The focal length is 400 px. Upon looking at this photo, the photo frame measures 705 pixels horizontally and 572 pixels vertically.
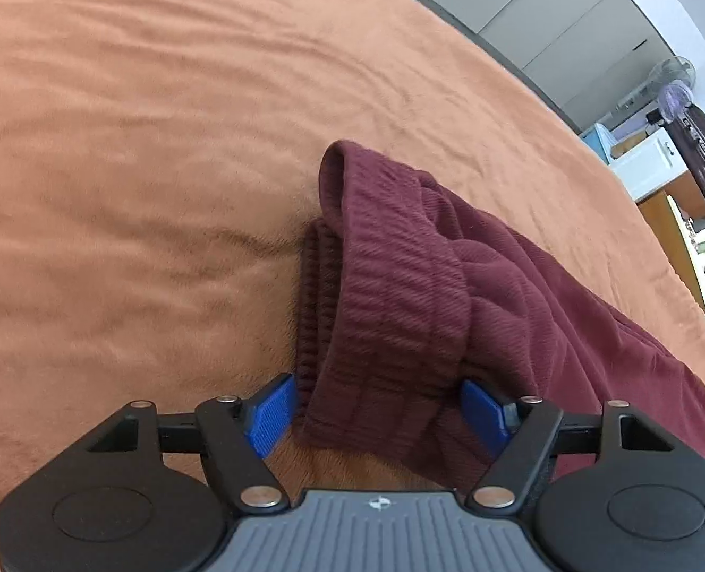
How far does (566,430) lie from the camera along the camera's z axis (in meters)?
0.085

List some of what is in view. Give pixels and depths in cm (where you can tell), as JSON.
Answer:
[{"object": "bedspread", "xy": [138, 145], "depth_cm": 22.1}, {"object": "pants", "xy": [404, 294]}, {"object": "bed", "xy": [138, 119], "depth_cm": 22.6}]

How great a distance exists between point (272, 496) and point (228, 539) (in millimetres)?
13

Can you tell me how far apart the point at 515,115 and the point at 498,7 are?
96.10 inches

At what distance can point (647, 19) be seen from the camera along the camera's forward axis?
5.455ft

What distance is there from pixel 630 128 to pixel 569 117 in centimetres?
62.7

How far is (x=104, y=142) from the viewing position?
208 mm

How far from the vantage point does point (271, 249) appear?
9.50 inches

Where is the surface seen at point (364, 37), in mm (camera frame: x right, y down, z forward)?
(10, -291, 400)

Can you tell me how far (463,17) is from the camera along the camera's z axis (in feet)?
7.396

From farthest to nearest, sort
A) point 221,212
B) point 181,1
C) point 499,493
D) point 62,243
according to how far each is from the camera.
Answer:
point 181,1, point 221,212, point 62,243, point 499,493

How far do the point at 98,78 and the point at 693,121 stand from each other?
223.8cm

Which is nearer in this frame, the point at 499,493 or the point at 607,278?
the point at 499,493

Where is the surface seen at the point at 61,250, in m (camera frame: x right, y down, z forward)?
(-0.161, -0.019, 0.174)

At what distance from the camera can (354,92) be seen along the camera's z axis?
1.134ft

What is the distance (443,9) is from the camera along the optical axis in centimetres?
225.3

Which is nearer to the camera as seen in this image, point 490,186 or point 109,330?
point 109,330

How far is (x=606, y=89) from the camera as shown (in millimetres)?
2227
